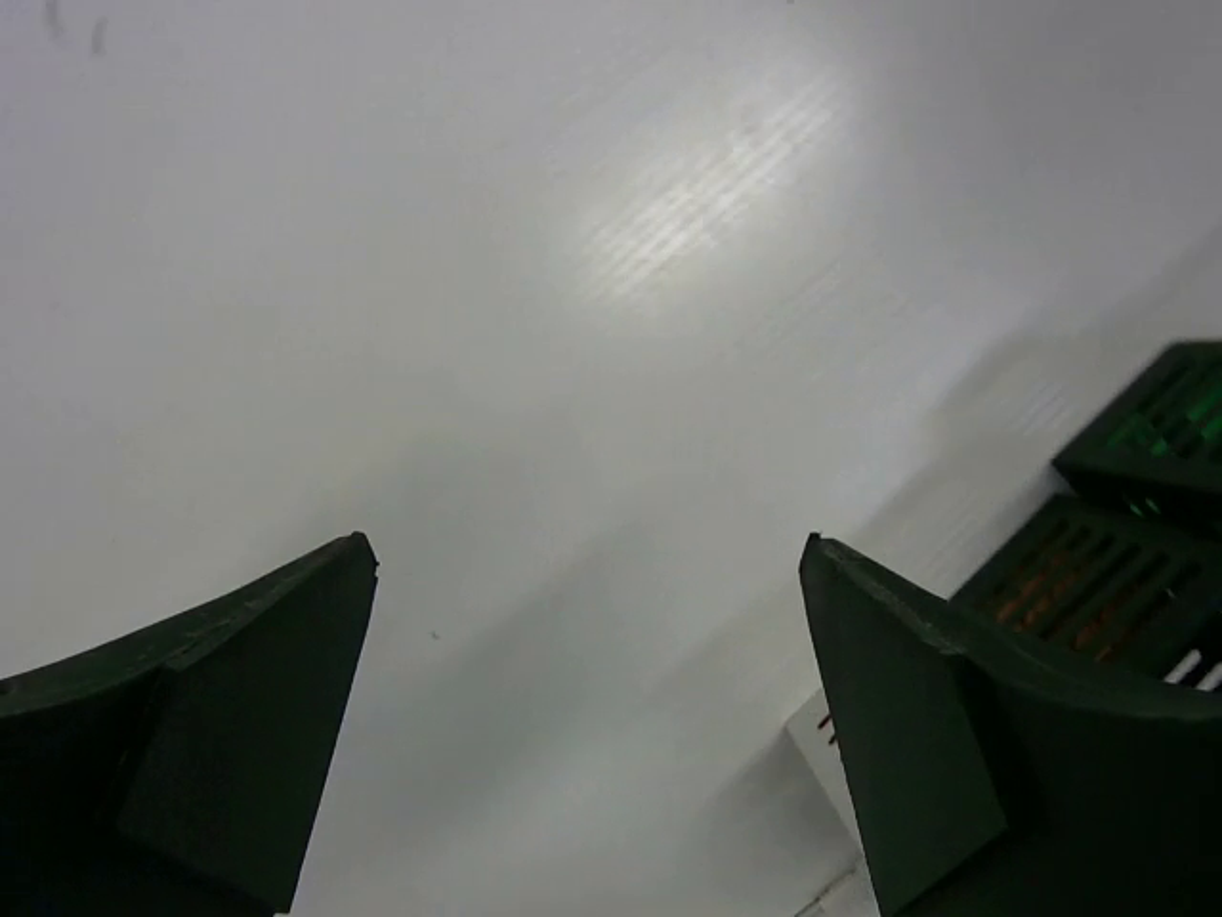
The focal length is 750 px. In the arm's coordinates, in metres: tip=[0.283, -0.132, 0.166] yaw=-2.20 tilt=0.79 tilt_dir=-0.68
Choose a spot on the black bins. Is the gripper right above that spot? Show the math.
Black bins: pixel (1100, 575)
Where the gripper would land: (582, 474)
Offset right in the picture: about 0.184 m
Offset up in the picture: about -0.034 m
Picture right, in the arm's axes = (cos(yaw), sin(yaw)) = (cos(-2.20), sin(-2.20)) = (-0.589, -0.808)
Picture up, in the arm's axes = (-sin(yaw), cos(yaw)) = (0.808, -0.589)
Move = offset right * picture right + offset up * picture up = 0.184 * (-0.589, -0.808) + (-0.034) * (0.808, -0.589) = (-0.136, -0.129) m
Goal = tip + move = (0.283, -0.132) + (-0.136, -0.129) = (0.147, -0.261) m
Length of the move = sqrt((-0.136)^2 + (-0.129)^2) = 0.187 m
Lined up (within 0.02 m)? 0.187 >= 0.02, so no
